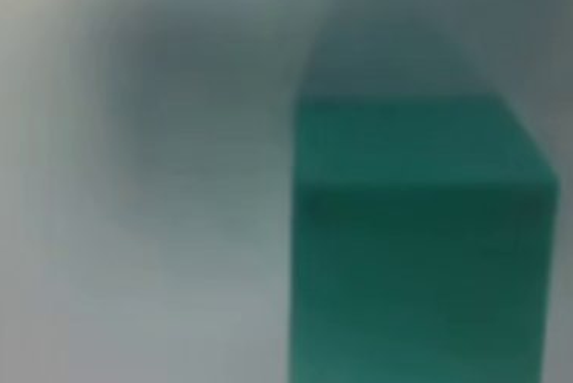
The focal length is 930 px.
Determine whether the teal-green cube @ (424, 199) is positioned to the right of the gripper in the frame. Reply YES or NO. YES
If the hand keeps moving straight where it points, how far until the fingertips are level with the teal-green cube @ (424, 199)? The approach depth from the fingertips to the teal-green cube @ (424, 199) is about 17 mm.
